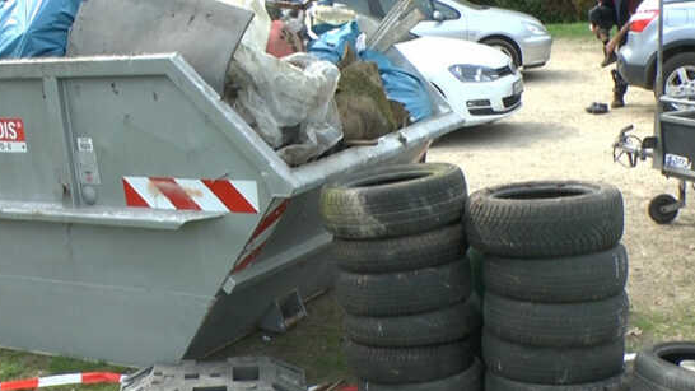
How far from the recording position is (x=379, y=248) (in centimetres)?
488

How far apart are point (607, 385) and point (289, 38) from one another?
2.56m

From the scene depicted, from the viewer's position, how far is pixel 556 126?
12835mm

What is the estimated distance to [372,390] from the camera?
16.8 ft

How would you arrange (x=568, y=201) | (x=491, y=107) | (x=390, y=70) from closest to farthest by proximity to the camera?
(x=568, y=201)
(x=390, y=70)
(x=491, y=107)

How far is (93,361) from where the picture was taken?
584 centimetres

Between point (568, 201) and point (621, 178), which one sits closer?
point (568, 201)

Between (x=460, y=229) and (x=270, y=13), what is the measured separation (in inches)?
84.9

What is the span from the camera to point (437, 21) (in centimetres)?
1578

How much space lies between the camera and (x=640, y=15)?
12.9m

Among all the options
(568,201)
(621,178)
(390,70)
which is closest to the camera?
(568,201)

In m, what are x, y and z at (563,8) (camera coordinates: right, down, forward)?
(4.81, -4.21, 25.88)

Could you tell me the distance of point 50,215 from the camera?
215 inches

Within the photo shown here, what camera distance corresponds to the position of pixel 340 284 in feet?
16.4

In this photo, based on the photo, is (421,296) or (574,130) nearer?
(421,296)

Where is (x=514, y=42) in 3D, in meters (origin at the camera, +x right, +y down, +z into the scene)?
(2.37, -2.18, 16.35)

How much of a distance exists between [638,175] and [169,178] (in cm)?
599

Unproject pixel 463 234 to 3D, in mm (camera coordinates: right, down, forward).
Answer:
(511, 175, 5032)

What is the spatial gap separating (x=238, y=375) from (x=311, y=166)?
106cm

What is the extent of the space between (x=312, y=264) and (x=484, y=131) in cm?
671

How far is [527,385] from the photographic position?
16.0 feet

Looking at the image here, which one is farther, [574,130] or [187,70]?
[574,130]

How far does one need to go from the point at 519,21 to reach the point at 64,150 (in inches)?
477
